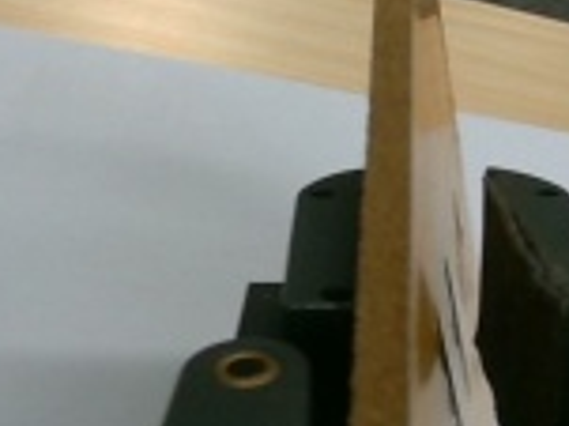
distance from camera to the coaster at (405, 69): 8.5 cm
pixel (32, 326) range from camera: 18.7 cm
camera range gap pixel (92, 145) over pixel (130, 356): 3.4 cm
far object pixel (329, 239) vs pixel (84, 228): pixel (84, 228)
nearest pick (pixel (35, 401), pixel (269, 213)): pixel (35, 401)
